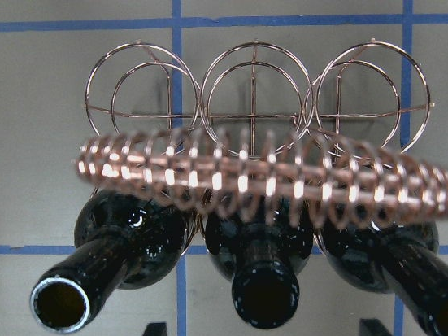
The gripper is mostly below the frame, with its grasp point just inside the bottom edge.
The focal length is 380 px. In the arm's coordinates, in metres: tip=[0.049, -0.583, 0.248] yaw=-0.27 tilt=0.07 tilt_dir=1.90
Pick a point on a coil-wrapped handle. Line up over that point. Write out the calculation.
Coil-wrapped handle: pixel (272, 174)
Going straight down, the gripper lands at: (254, 240)
Error right in the picture ≈ 0.006 m
Error up in the picture ≈ 0.068 m
Picture right, in the arm's axes = (cos(yaw), sin(yaw)) = (cos(-0.27), sin(-0.27)) = (0.964, -0.267)
Picture up, in the arm's axes = (-sin(yaw), cos(yaw)) = (0.267, 0.964)
Move = error right * picture right + error up * picture up = 0.006 * (0.964, -0.267) + 0.068 * (0.267, 0.964) = (0.024, 0.064) m
Goal = tip + move = (0.049, -0.583) + (0.024, 0.064) = (0.073, -0.519) m
Distance to move = sqrt(0.024^2 + 0.064^2) = 0.068 m
Lined up to begin with (within 0.02 m)? 0.068 >= 0.02, so no
